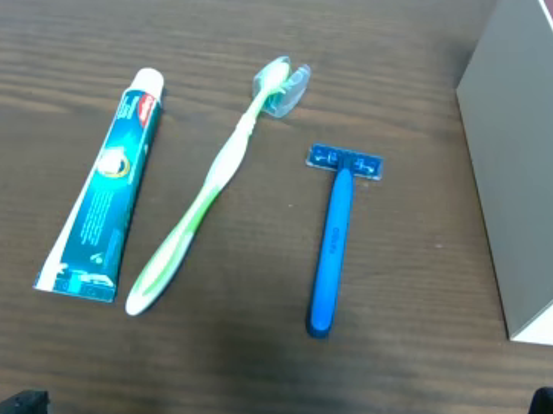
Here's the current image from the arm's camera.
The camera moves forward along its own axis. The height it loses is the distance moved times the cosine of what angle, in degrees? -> 40
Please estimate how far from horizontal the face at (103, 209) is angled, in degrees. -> 7
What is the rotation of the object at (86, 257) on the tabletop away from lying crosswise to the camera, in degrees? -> 79
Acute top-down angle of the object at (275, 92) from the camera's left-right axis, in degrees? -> 65
